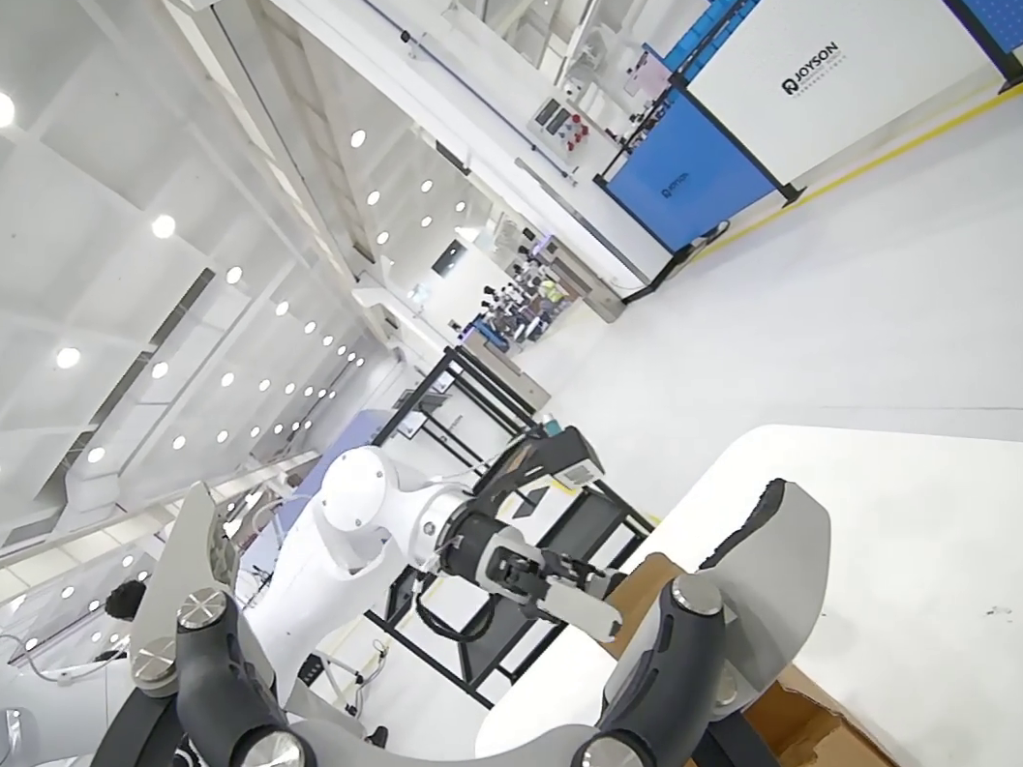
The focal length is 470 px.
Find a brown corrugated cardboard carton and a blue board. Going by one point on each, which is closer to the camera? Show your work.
Brown corrugated cardboard carton: at (824, 751), depth ~ 24.7 cm
Blue board: at (686, 179), depth ~ 331.1 cm
Depths: 24.7 < 331.1
Closer to the camera: brown corrugated cardboard carton
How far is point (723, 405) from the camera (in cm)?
191.4
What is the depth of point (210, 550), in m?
0.101
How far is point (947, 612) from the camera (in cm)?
29.3
